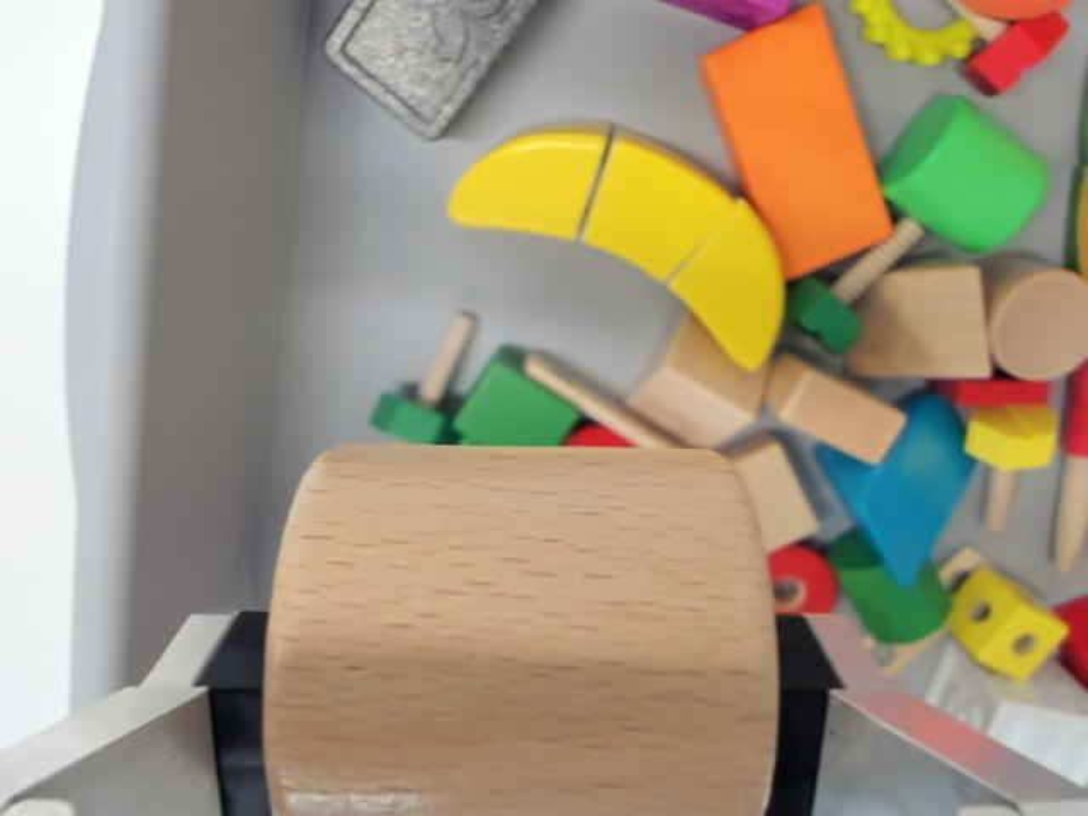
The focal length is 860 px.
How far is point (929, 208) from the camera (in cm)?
32.0
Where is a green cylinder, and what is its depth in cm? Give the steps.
Pixel: (961, 174)
Edge pixels: (904, 134), (1027, 218)
Size in pixels = sqrt((1027 - 904)**2 + (218 - 134)**2) = 149 px
Actual size ~ 5.5 cm
Distance from the camera = focal length * actual size / size in pixels = 860 * 5.5 / 149 = 31.7 cm
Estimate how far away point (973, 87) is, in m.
0.337
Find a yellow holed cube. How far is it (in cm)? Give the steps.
Pixel: (995, 621)
Edge pixels: (976, 658), (1027, 594)
Size in pixels = sqrt((1027 - 976)**2 + (658 - 594)**2) = 82 px
Actual size ~ 3.5 cm
Distance from the camera = focal length * actual size / size in pixels = 860 * 3.5 / 82 = 36.7 cm
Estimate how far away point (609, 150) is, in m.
0.311
